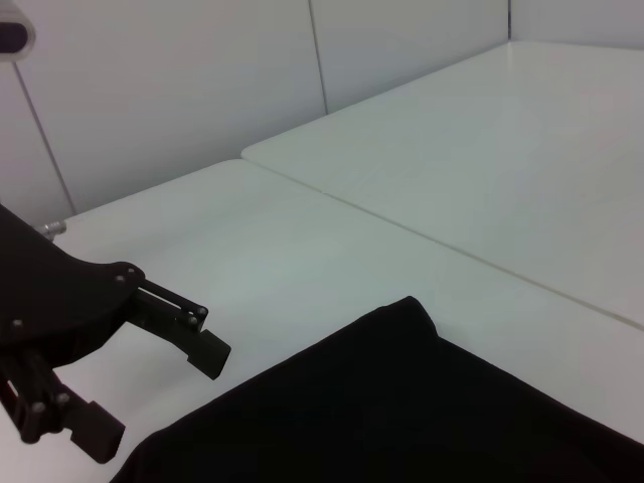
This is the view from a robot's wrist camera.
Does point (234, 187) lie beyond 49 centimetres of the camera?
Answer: Yes
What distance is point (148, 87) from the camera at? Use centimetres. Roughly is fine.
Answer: That's 78 centimetres.
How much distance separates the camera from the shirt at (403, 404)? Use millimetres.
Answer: It's about 369 millimetres away.
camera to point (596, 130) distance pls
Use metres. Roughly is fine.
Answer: About 0.69 metres.
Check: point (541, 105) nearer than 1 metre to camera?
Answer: Yes
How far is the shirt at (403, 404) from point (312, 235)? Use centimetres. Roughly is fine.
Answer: My estimate is 25 centimetres.
